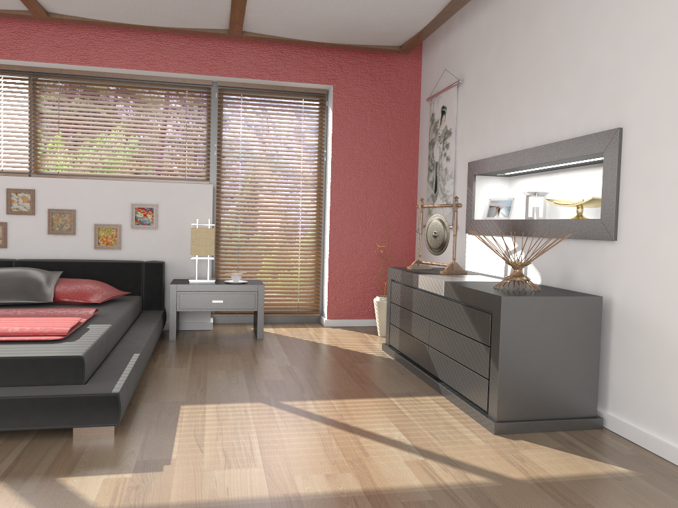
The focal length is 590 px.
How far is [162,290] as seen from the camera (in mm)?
4593

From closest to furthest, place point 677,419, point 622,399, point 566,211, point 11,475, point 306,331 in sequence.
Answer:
point 11,475
point 677,419
point 622,399
point 566,211
point 306,331

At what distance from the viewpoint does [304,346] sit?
4.29 m

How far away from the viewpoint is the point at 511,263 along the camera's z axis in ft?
9.36

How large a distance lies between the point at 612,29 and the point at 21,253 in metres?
4.27

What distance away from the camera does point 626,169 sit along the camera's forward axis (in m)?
2.62

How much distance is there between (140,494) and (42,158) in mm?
3724

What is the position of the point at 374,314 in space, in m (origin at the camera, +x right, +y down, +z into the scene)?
(0.32, 0.54, 5.26)

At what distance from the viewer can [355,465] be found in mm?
2197

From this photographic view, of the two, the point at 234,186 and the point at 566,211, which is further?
the point at 234,186

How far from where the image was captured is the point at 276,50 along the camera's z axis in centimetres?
496

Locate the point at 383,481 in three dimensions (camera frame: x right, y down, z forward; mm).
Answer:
(157, 801, 2061)

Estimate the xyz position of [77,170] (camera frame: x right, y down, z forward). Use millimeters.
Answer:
(-2181, -694, 4902)

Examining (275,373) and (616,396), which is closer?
(616,396)

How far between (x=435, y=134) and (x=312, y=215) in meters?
1.30

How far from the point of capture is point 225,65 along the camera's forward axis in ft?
16.0

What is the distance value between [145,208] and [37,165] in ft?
3.32

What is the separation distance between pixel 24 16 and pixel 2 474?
3.57m

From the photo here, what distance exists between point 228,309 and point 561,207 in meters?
2.46

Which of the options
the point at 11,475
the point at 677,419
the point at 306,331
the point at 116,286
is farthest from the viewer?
the point at 306,331

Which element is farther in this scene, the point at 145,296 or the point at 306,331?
the point at 306,331

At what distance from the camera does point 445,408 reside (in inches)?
115

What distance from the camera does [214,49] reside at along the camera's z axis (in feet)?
15.9
